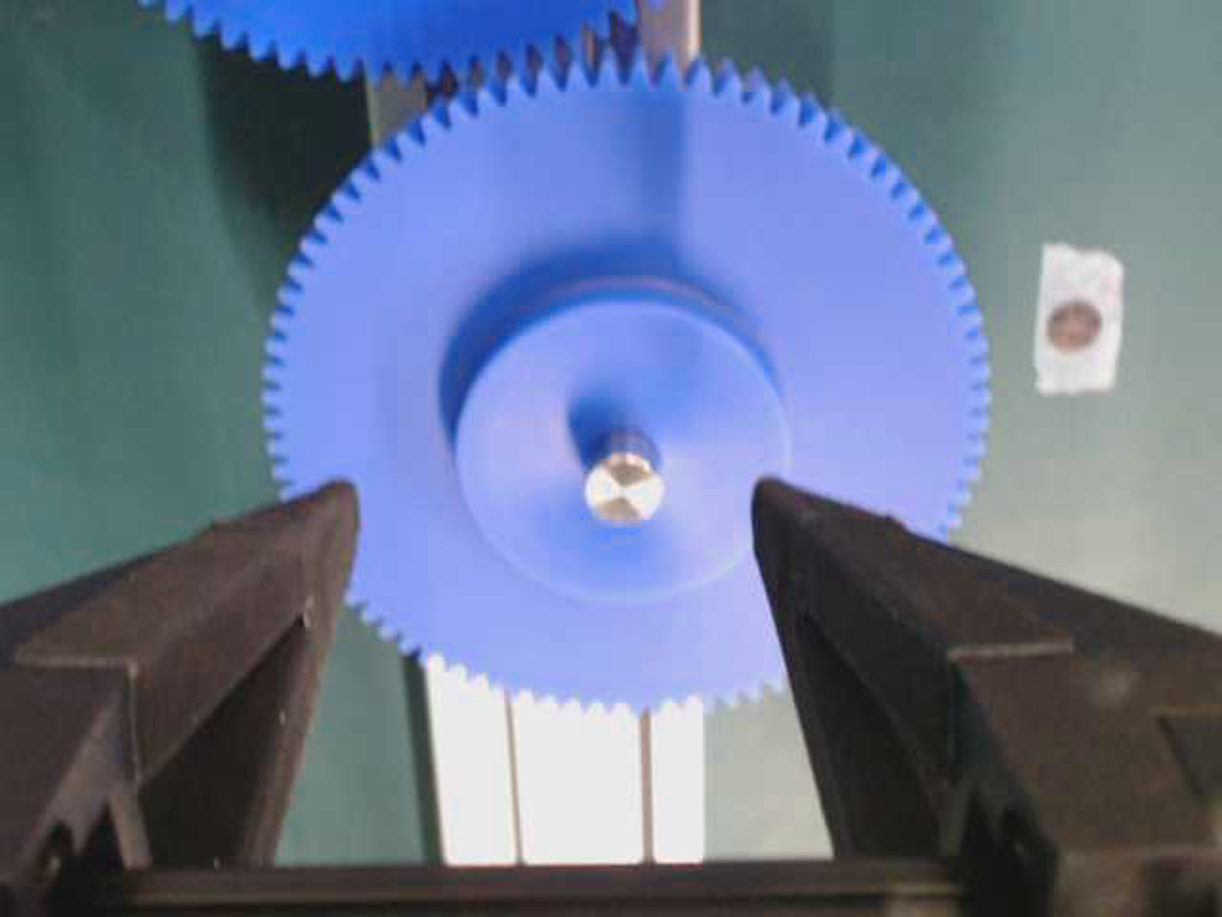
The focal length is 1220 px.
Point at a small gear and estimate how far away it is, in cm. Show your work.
Location: (634, 272)
Edges: (358, 605), (879, 154)
Span in pixels = sqrt((879 - 358)**2 + (605 - 154)**2) = 689 px
Physical span ~ 12.2 cm
Depth = focal length * physical span / span in pixels = 1220 * 12.2 / 689 = 21.6 cm
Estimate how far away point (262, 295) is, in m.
0.265
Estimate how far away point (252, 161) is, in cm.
25.4
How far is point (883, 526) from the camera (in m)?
0.134
